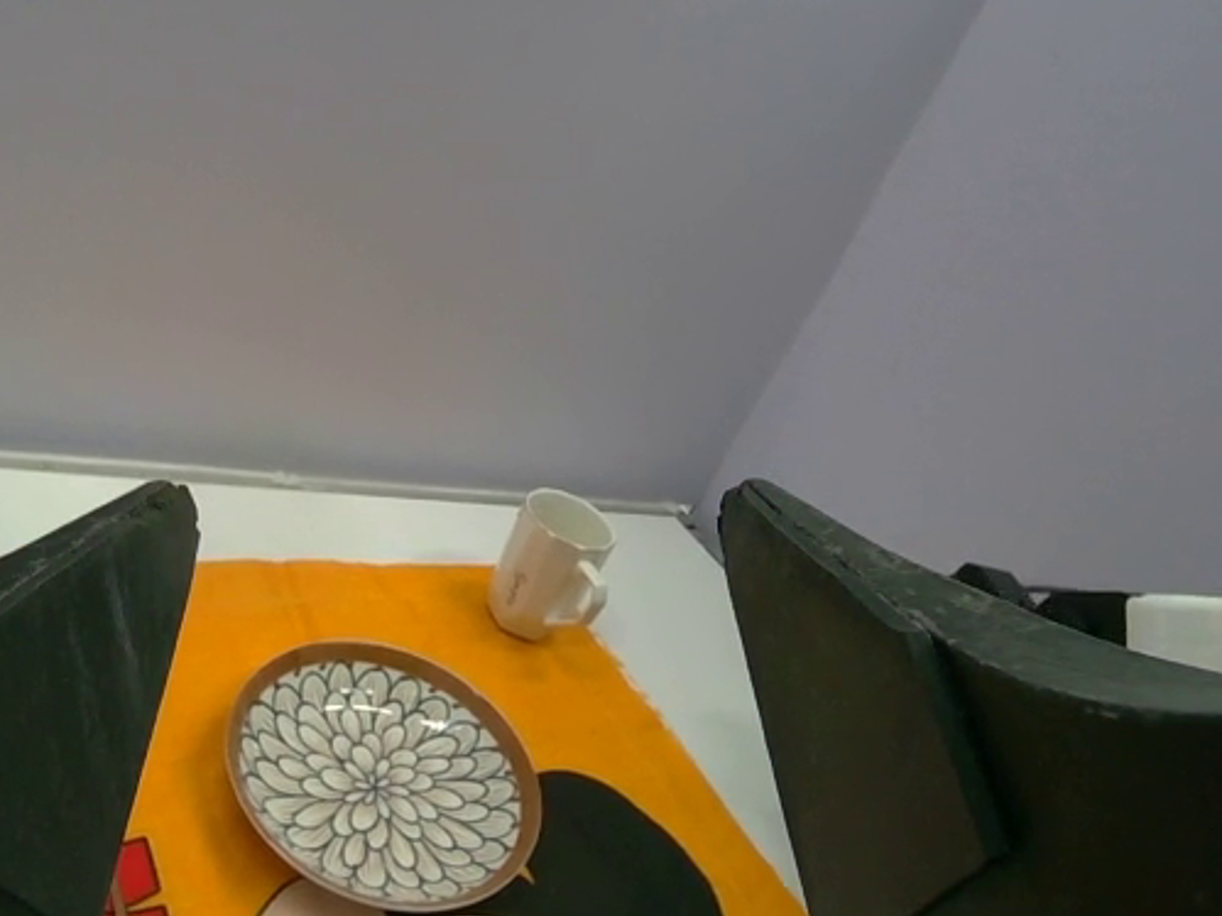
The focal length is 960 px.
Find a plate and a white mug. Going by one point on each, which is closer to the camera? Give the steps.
Plate: at (388, 782), depth ~ 61.4 cm
White mug: at (547, 584), depth ~ 78.4 cm
Compare the depths: 61.4 < 78.4
Answer: plate
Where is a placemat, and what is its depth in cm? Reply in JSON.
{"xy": [645, 873], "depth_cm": 64.0}
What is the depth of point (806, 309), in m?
1.112
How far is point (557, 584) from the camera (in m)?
0.781
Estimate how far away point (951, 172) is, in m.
0.982
